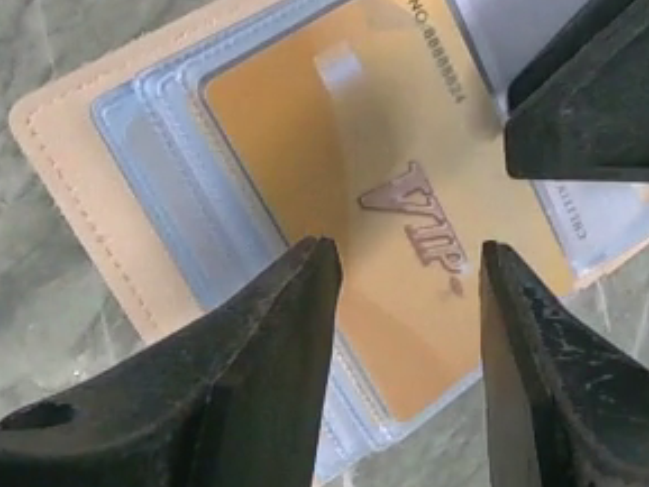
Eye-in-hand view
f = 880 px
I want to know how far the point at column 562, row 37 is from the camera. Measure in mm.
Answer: 185 mm
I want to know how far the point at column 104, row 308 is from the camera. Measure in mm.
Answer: 182 mm
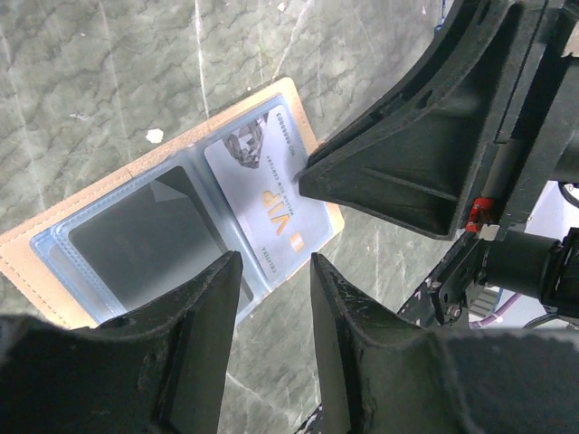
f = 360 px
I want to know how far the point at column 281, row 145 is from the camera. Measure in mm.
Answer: 202 mm
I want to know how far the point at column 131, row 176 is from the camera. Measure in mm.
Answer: 155 mm
